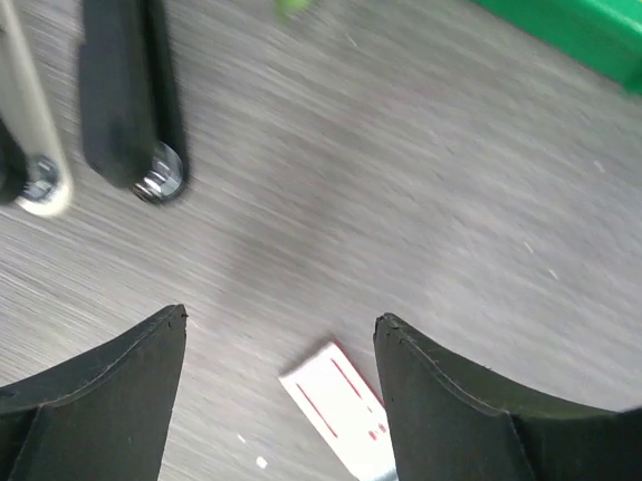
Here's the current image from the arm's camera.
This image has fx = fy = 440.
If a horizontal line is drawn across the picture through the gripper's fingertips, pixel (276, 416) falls below it.
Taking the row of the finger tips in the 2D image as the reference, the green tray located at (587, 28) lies above it.
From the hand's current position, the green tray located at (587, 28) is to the right.
